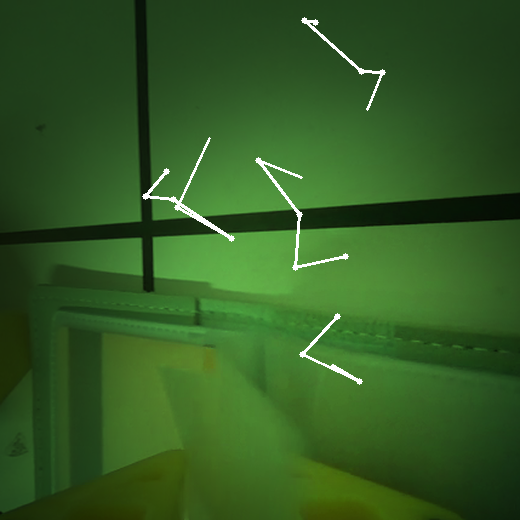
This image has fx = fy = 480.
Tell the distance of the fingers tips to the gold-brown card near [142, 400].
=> approx. 1.3 in
